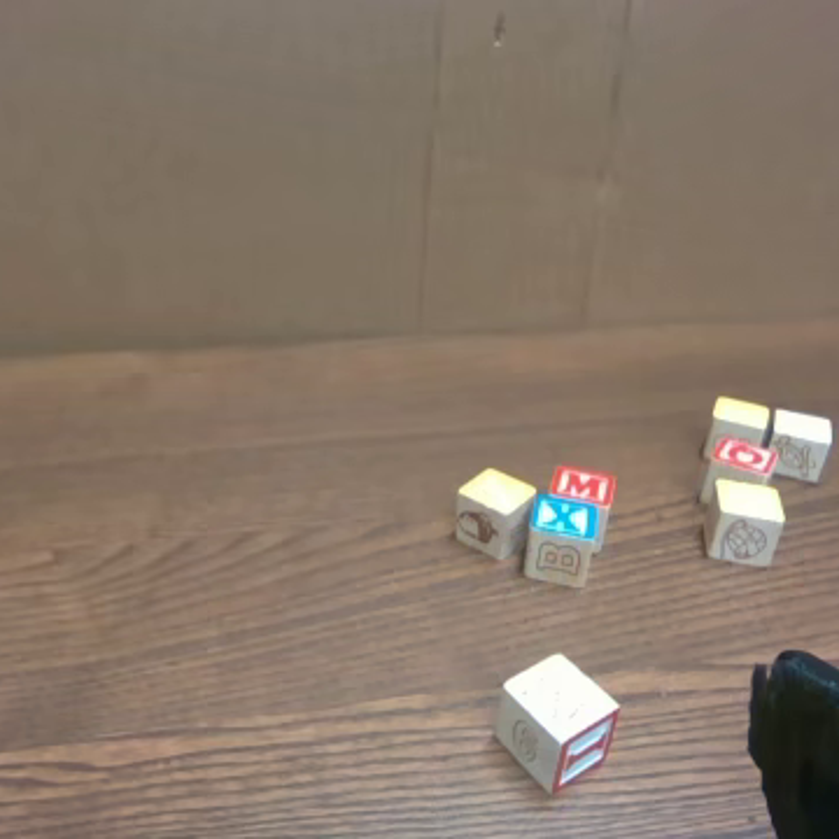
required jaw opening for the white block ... 1.8 inches
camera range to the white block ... 10.4 inches
